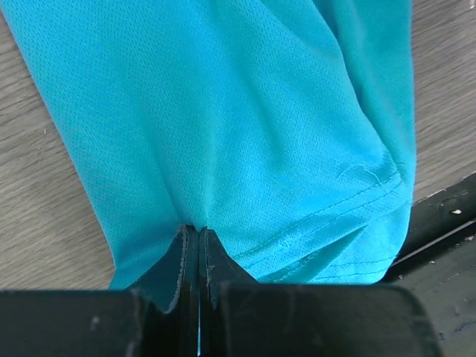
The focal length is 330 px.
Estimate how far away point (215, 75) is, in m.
0.146
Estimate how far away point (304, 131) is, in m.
0.151
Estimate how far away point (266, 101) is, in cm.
14.8
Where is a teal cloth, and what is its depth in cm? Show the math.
Pixel: (247, 115)
Opposite edges: (63, 139), (414, 139)
Size in the image = 414 - 63 = 351 px
Physical size: about 17.1 cm
Depth = focal length * physical size / size in the image = 330 * 17.1 / 351 = 16.1 cm
